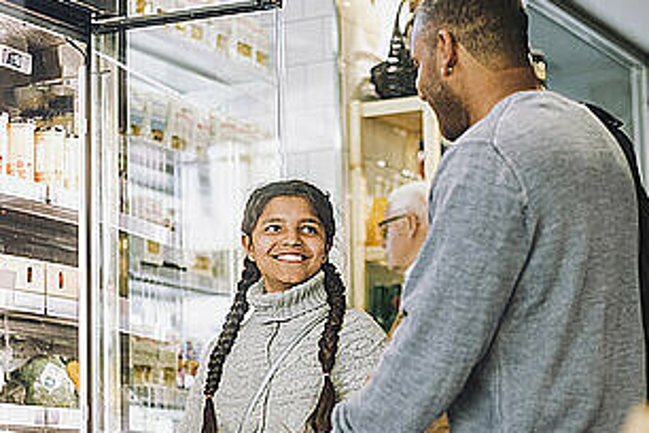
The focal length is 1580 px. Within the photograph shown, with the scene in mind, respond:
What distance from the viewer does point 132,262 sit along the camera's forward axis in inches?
178

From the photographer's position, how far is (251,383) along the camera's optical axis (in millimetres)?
3571

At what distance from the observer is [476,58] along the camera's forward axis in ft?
7.51

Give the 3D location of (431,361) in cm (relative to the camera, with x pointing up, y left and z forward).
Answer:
(-18, -14, 200)

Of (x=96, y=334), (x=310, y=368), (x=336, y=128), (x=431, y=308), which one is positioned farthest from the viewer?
(x=336, y=128)

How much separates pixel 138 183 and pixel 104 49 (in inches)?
15.4

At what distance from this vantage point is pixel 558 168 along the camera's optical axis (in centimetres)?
207

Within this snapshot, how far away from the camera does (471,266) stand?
201 centimetres

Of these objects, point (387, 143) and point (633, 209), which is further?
point (387, 143)

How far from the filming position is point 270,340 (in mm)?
3627

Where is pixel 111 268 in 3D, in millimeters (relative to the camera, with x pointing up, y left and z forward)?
(-146, 600, 4458)

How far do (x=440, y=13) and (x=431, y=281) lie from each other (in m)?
0.47

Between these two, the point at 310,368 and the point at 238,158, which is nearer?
the point at 310,368

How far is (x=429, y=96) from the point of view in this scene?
2325 millimetres

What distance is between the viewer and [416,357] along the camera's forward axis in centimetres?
201

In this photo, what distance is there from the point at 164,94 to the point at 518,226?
8.93 feet

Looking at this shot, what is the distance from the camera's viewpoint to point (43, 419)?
13.9ft

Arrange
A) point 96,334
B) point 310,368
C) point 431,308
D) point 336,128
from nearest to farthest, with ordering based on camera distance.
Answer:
point 431,308
point 310,368
point 96,334
point 336,128

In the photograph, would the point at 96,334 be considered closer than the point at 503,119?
No

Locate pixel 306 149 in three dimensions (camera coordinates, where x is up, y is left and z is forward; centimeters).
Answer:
(24, 6, 573)

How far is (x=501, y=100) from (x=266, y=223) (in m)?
1.59

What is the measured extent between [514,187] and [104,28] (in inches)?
105

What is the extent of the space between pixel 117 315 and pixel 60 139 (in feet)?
1.70
